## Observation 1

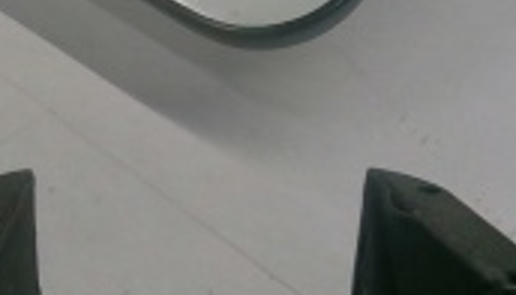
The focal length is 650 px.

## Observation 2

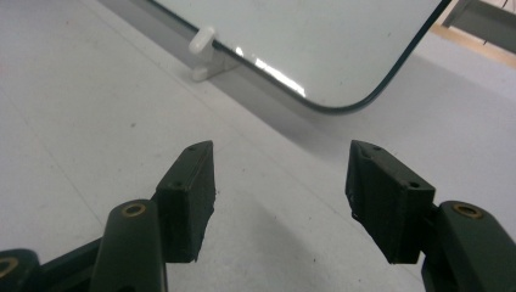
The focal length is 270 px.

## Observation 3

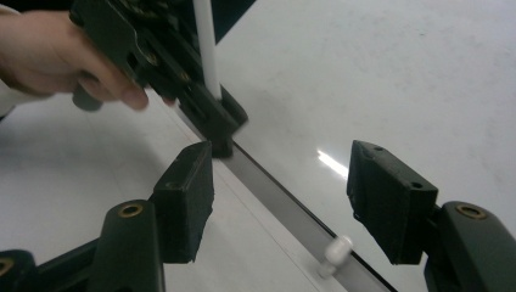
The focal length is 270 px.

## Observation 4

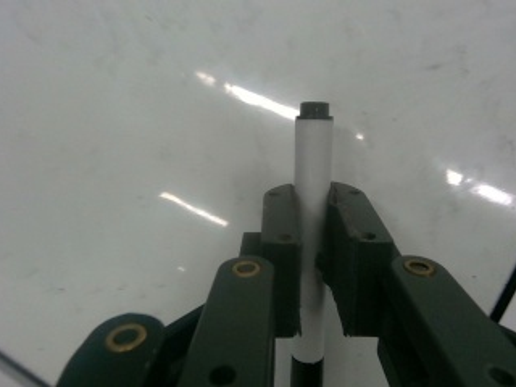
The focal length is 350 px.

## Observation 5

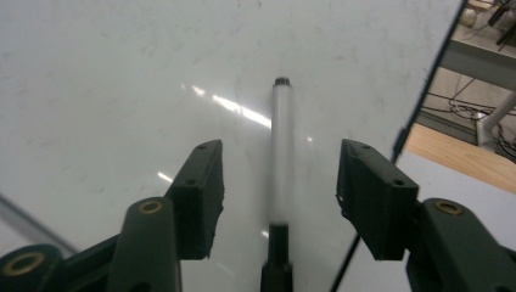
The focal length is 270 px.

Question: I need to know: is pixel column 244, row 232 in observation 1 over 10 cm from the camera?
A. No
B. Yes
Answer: B. Yes

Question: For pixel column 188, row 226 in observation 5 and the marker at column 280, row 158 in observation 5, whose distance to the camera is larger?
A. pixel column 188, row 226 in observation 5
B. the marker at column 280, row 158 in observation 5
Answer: B. the marker at column 280, row 158 in observation 5

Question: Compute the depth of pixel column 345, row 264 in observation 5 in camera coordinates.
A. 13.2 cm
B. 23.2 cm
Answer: A. 13.2 cm

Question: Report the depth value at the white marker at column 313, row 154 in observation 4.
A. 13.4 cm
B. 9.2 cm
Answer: B. 9.2 cm

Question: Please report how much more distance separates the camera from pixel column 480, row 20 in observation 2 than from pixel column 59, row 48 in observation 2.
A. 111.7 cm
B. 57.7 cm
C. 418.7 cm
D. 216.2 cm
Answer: A. 111.7 cm

